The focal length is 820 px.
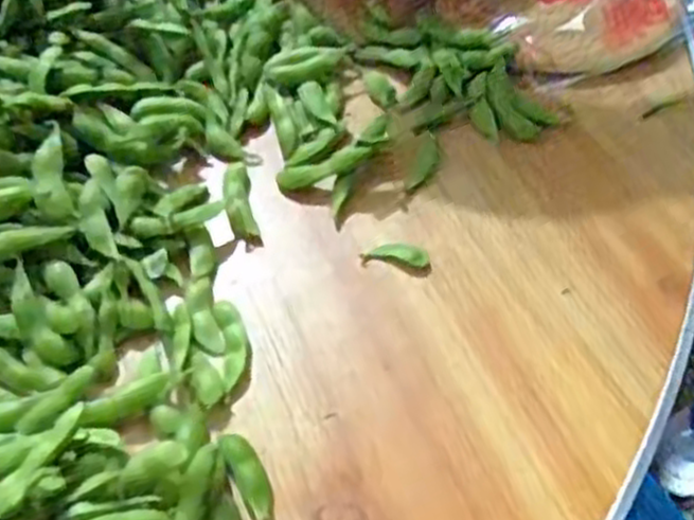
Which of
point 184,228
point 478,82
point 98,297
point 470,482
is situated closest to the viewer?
point 470,482

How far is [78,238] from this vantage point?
0.38 meters

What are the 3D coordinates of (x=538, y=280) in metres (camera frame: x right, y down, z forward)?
(0.090, 0.009, 0.383)

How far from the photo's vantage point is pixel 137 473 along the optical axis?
0.32 m

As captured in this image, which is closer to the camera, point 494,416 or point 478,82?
point 494,416

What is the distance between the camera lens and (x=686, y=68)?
46.9 cm

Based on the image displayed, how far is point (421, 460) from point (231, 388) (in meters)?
0.09

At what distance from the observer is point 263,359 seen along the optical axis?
0.36 metres

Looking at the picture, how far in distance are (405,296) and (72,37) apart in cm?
24.3

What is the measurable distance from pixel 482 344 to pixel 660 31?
0.24 meters

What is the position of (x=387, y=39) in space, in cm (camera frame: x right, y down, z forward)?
(2.4, -13.3, 49.5)

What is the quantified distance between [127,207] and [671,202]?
26.8 centimetres

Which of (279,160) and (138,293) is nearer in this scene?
(138,293)

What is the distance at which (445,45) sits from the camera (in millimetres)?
484

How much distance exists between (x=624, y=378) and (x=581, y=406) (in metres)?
0.02

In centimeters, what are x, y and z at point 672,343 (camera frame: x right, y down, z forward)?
(14.3, 3.7, 35.6)

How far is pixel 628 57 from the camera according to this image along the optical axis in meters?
0.47

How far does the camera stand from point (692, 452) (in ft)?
3.43

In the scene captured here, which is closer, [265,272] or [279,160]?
[265,272]

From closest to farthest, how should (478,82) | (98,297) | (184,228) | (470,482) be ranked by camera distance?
(470,482)
(98,297)
(184,228)
(478,82)

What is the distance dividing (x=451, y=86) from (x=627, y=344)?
182mm

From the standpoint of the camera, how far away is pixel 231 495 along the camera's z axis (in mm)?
321

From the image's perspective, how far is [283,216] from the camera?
42.0 cm
